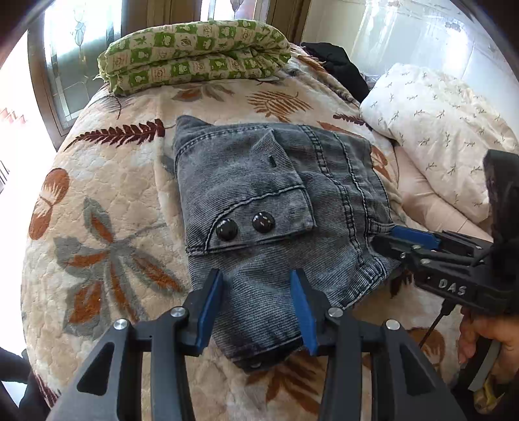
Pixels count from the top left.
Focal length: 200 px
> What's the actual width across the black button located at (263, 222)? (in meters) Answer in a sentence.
A grasp on the black button located at (263, 222) requires a jaw opening of about 0.014 meters.
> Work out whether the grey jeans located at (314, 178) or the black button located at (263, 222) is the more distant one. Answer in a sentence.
Between the grey jeans located at (314, 178) and the black button located at (263, 222), the more distant from the lens is the grey jeans.
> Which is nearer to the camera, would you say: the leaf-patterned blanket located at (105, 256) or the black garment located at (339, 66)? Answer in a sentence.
Comparing the leaf-patterned blanket located at (105, 256) with the black garment located at (339, 66), the nearer to the camera is the leaf-patterned blanket.
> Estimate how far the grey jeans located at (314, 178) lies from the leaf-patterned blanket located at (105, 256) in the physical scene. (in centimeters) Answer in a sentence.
As the crow flies, the leaf-patterned blanket located at (105, 256) to the grey jeans located at (314, 178) is 19.8 centimeters.
